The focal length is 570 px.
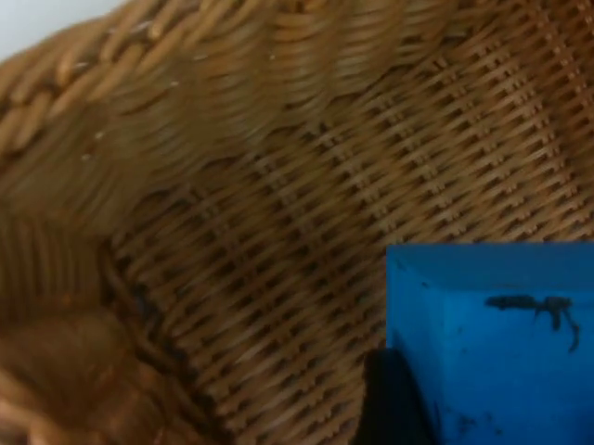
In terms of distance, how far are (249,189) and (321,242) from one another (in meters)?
0.028

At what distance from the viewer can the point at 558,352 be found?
0.082 metres

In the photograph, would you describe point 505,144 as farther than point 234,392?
Yes

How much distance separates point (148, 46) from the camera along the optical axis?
11.9cm

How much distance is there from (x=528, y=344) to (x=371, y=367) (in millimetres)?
32

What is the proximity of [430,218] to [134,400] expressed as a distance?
0.362 feet

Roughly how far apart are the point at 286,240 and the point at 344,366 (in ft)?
0.143

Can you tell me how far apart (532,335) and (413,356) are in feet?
0.079

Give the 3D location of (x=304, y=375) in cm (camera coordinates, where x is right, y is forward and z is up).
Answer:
(0.1, 17.5, -4.3)

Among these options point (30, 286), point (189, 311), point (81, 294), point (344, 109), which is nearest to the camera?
point (30, 286)

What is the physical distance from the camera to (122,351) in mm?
149

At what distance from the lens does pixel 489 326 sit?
81mm

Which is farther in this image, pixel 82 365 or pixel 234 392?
pixel 234 392

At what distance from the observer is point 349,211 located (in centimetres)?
18.5

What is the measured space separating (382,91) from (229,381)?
10.7 centimetres

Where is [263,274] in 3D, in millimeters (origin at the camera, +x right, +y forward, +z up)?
(-11, 174, -13)

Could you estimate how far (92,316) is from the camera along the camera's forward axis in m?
0.146

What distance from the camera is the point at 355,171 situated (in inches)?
7.37

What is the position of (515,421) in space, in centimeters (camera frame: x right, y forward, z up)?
(3.1, 8.3, -2.7)

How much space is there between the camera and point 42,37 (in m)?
0.172

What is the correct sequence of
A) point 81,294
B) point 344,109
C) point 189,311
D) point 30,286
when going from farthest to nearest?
point 344,109 > point 189,311 > point 81,294 > point 30,286

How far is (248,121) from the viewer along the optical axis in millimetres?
166
